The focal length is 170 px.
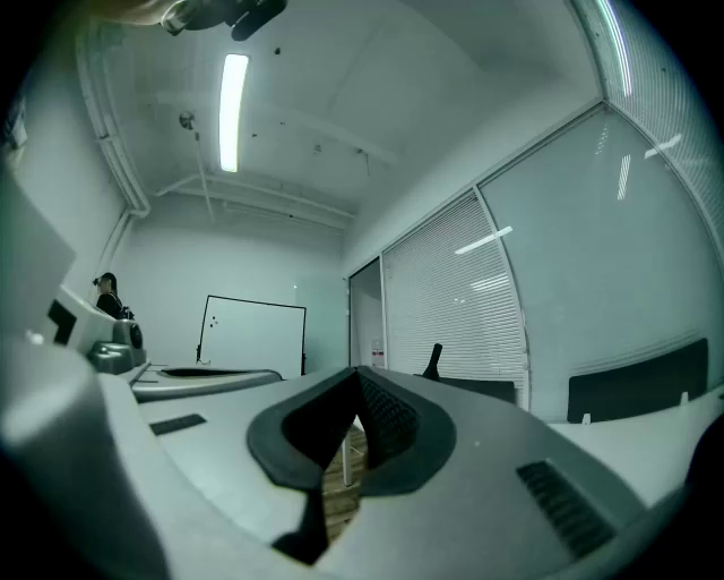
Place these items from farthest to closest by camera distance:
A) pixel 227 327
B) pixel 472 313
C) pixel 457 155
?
pixel 227 327 > pixel 457 155 > pixel 472 313

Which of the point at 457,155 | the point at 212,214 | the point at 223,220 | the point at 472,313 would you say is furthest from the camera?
the point at 223,220

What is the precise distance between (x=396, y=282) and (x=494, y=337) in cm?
105.1

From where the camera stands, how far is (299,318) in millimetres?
1961

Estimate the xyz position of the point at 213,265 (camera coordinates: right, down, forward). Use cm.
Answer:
(-212.1, -31.6, 195.7)

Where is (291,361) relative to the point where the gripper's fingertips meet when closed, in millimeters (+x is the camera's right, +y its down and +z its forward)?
(-813, 794, 1679)

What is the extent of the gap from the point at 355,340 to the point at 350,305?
0.540 meters

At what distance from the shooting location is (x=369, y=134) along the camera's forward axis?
167.5 cm

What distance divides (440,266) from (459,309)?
1.270 ft

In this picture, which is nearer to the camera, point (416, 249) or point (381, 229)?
point (416, 249)

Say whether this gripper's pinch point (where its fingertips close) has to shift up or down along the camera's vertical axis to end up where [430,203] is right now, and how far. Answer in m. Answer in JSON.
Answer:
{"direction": "up", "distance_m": 0.839}

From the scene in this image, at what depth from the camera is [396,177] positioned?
1.927 metres

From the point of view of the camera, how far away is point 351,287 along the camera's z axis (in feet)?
8.864

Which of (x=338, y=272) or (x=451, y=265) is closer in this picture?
(x=451, y=265)

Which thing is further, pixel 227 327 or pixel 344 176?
pixel 344 176

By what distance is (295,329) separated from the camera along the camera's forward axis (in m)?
1.911

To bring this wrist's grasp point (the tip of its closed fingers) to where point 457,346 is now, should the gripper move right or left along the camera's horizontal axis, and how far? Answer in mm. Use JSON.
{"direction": "right", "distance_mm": 676}

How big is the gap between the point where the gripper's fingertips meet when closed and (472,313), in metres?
1.197

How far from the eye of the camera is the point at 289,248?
100.47 inches

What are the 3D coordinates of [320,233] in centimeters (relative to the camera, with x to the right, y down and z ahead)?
(-74.4, -95.2, 288.8)

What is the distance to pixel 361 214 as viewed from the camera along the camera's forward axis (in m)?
2.603

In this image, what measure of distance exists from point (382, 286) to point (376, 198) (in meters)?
1.307

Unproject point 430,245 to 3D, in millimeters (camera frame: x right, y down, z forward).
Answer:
(595, -377, 1426)

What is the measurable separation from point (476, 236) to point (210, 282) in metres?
3.027

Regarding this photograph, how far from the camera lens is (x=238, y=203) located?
7.225ft

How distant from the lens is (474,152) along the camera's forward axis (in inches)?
40.49

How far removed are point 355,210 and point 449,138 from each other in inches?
72.25
